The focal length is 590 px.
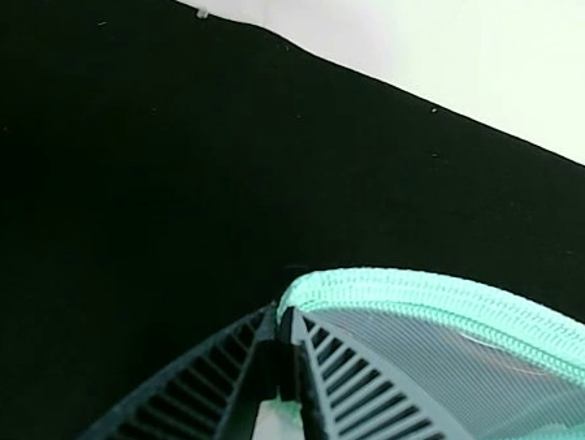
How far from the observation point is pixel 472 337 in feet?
0.50

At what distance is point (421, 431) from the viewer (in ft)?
0.30

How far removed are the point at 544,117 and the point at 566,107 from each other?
12mm

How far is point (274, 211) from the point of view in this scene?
0.791 feet

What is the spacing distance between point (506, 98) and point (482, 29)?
0.109 ft

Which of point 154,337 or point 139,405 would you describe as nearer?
point 139,405

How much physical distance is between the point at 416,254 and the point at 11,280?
0.16m

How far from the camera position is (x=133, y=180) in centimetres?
24.0

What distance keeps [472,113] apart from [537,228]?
5.8cm

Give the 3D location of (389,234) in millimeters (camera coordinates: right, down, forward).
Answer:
(41, 6, 247)

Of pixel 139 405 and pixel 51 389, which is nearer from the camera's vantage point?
pixel 139 405

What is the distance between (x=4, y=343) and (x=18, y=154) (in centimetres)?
7.4

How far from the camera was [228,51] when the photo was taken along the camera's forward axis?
251 mm

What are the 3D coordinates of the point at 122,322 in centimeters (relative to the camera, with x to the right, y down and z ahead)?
(-6.6, 4.0, 23.4)

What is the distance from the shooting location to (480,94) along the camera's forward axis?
0.26 meters

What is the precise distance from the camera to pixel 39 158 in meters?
0.24

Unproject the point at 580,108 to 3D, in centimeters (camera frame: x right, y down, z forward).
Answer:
(12.8, -5.0, 25.6)

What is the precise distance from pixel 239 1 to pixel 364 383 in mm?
198

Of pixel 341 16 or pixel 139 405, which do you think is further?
pixel 341 16

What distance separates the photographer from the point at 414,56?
25.6 cm

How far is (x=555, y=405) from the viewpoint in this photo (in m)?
0.15
